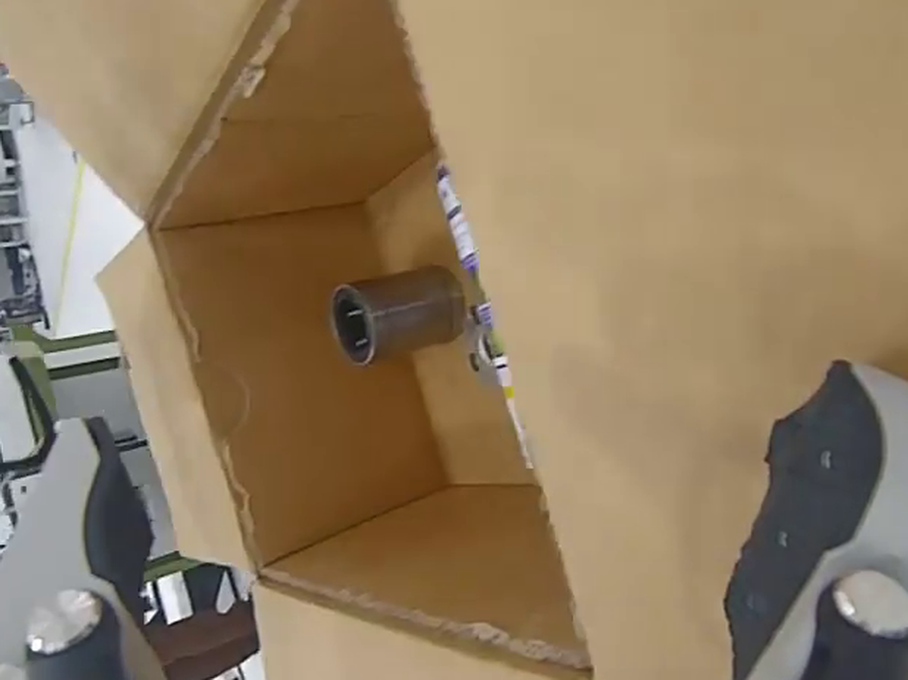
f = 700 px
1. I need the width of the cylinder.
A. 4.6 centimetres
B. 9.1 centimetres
A
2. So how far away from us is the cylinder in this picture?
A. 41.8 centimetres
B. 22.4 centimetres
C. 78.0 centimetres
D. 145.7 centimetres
A
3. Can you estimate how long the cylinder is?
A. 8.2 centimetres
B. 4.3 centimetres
A
